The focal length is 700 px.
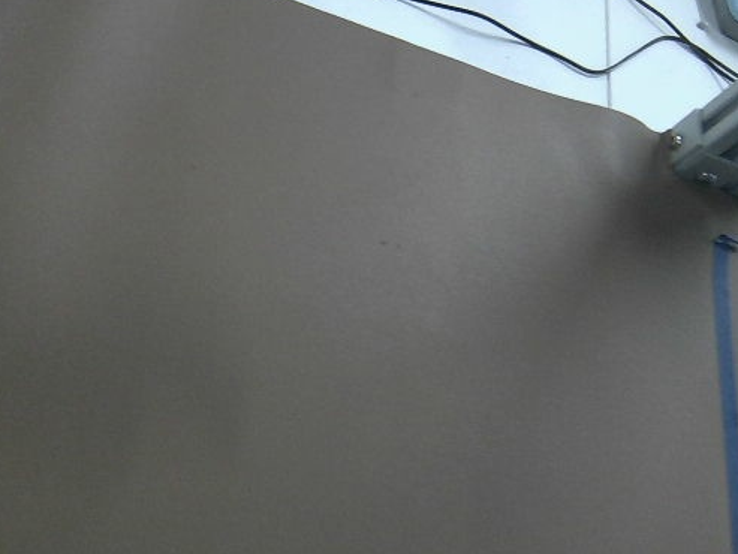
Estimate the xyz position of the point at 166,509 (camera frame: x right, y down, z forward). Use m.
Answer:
(-0.070, 0.081, 0.240)

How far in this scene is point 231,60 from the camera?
1.071ft

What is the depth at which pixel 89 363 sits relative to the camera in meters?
0.251

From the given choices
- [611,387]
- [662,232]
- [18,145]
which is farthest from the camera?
[662,232]

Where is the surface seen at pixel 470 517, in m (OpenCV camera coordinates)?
(0.040, 0.095, 0.277)

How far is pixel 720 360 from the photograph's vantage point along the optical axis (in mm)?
355

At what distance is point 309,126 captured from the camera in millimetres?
326

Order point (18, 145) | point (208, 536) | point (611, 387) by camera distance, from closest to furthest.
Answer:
1. point (208, 536)
2. point (18, 145)
3. point (611, 387)

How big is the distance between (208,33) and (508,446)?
233 mm

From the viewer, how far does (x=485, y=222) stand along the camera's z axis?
33.9 cm

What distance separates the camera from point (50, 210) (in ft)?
0.878

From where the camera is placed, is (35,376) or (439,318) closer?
(35,376)

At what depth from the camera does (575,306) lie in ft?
1.107

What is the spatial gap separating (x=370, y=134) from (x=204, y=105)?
0.080m

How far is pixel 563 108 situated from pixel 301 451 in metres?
0.242

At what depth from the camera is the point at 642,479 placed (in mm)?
311

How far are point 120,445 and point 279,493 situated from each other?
59mm

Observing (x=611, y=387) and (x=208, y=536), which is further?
(x=611, y=387)

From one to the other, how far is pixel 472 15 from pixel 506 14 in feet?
0.113

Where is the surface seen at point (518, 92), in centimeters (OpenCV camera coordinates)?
(8.2, -10.1, 38.2)

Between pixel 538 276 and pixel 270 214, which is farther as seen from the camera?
pixel 538 276

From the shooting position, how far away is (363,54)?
35.5 centimetres

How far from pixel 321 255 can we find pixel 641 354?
16.3cm
